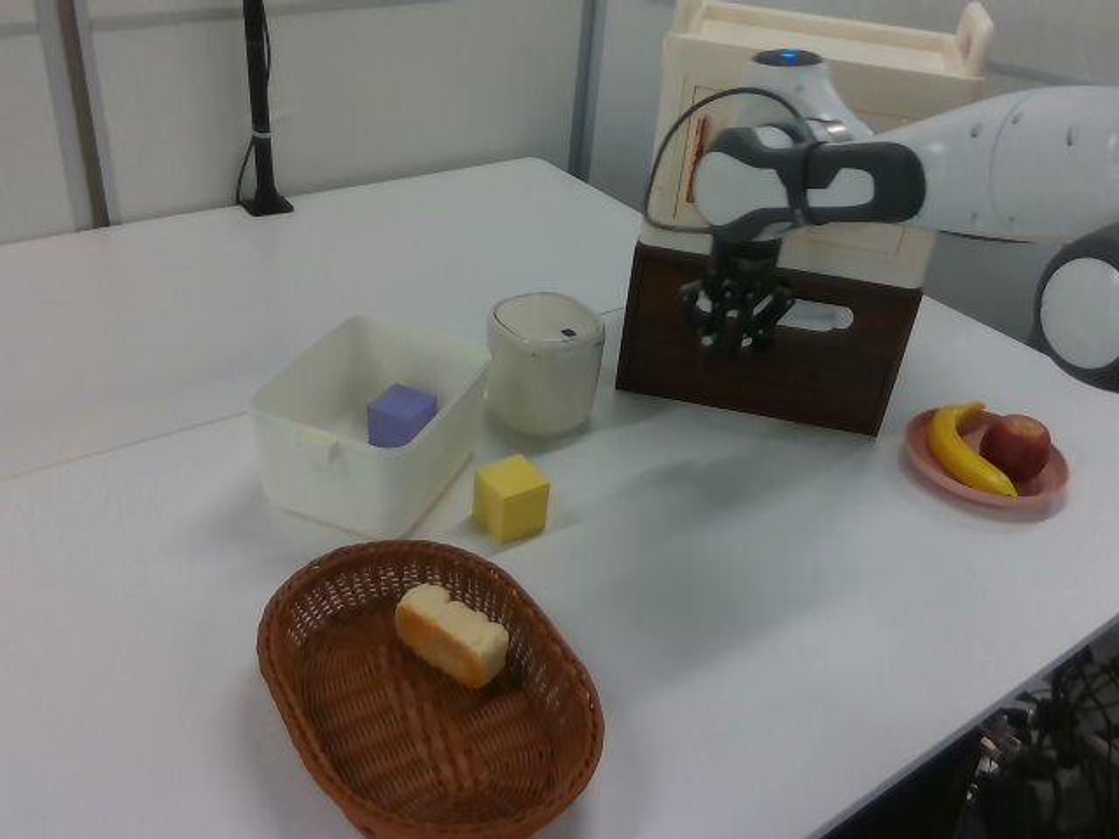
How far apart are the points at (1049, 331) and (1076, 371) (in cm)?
3.0
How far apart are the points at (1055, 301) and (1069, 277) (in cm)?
1.8
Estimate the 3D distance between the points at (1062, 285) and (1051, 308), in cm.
1.7
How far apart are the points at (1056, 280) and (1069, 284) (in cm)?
1.5
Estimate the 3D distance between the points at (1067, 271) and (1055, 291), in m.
0.014
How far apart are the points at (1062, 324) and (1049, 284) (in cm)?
3.4
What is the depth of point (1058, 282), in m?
0.664
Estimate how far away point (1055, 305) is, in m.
0.665
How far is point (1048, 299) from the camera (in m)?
0.676
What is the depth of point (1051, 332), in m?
0.675
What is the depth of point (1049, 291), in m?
0.675
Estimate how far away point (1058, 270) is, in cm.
67.2
